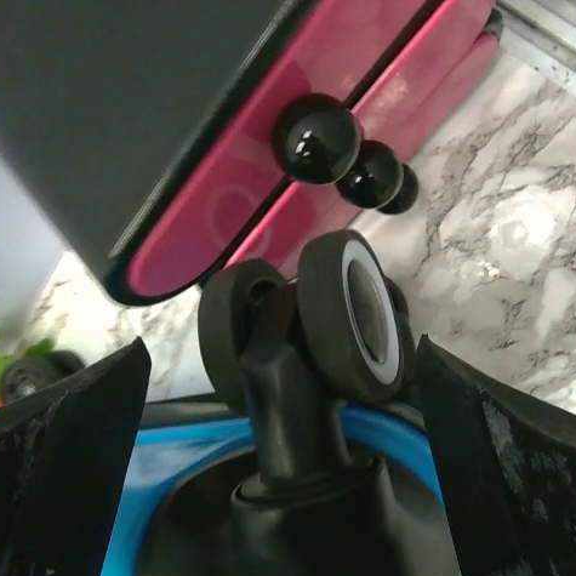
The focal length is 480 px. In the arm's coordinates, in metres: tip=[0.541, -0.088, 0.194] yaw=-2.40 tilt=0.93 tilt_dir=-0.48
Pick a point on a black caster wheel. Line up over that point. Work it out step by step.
Black caster wheel: at (343, 302)
Going straight down, the gripper lands at: (281, 356)
Gap right in the picture ~ 0.020 m
Gap up in the picture ~ 0.017 m
Picture right, in the arm's axes = (cos(yaw), sin(yaw)) = (cos(-2.40), sin(-2.40)) = (-0.737, -0.675)
Picture up, in the arm's axes = (-sin(yaw), cos(yaw)) = (0.675, -0.737)
Move = gap right * picture right + gap up * picture up = 0.020 * (-0.737, -0.675) + 0.017 * (0.675, -0.737) = (-0.003, -0.026) m
New position = tip + move = (0.541, -0.088) + (-0.003, -0.026) = (0.538, -0.114) m
Distance to move = sqrt((-0.003)**2 + (-0.026)**2) = 0.026 m
Lined up already (within 0.02 m)? 0.026 >= 0.02, so no
